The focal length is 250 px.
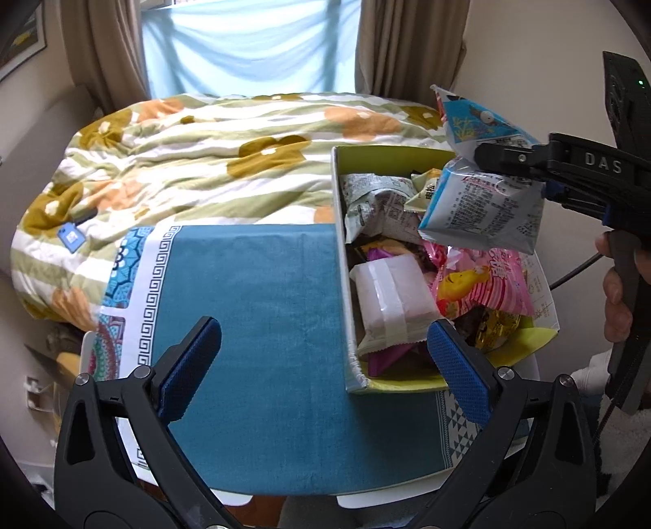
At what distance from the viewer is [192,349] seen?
0.083m

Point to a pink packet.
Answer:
[484, 285]

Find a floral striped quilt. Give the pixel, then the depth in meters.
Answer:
(204, 163), 0.781 meters

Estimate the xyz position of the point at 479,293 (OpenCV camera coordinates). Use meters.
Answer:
(0.142, 0.040, 0.196)

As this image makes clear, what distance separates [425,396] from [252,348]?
0.242 metres

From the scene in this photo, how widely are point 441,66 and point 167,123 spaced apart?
142.2cm

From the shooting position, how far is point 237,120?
89.3 cm

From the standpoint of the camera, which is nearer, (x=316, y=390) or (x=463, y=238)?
(x=463, y=238)

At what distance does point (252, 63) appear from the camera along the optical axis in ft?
3.400

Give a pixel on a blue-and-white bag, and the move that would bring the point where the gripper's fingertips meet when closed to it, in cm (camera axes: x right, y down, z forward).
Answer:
(484, 204), offset (11.0, -6.6, 1.4)

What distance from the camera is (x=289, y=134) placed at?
2.761 feet

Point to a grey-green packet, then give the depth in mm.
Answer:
(376, 204), 296 mm

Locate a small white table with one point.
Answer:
(366, 499)

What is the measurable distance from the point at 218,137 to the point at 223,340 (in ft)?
2.636

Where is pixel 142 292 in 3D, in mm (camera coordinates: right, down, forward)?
(-300, 71, 327)

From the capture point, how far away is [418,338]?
0.199m

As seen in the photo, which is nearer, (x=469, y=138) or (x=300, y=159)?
(x=469, y=138)

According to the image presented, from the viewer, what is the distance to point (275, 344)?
0.308 m

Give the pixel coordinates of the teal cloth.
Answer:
[261, 318]

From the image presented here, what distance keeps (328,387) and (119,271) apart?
1.332 feet

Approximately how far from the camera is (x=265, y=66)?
1.065 meters

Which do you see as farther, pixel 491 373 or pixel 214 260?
pixel 214 260

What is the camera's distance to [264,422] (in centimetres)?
25.0
